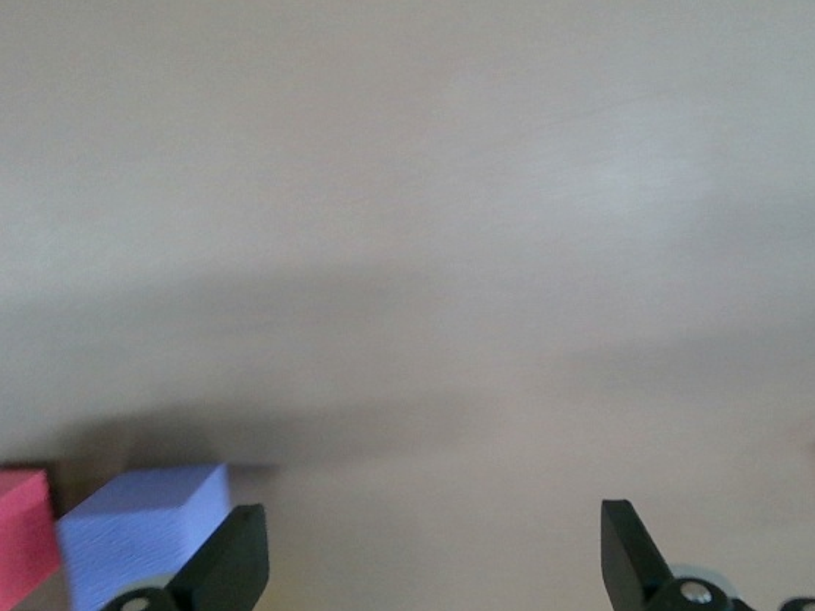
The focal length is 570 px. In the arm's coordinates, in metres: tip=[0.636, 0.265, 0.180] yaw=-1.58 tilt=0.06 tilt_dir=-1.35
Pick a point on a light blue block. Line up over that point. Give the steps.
Light blue block: at (138, 529)
Spot straight below the gripper: (434, 374)
Offset right in the image ≈ -0.149 m
Offset up in the image ≈ -0.062 m
Image right, in the arm's axes = (cos(yaw), sin(yaw)) = (cos(-1.58), sin(-1.58)) = (-0.009, -1.000)
Image up, in the arm's axes = (-sin(yaw), cos(yaw)) = (1.000, -0.009)
Move = offset right × image right + offset up × image up = -0.149 × (-0.009, -1.000) + (-0.062) × (1.000, -0.009) = (-0.061, 0.150) m
Goal = tip + move = (0.636, 0.265) + (-0.061, 0.150) = (0.575, 0.415) m
Length of the move = √((-0.061)² + 0.150²) = 0.162 m
Lined up before the move (within 0.02 m)? 0.162 ≥ 0.02, so no
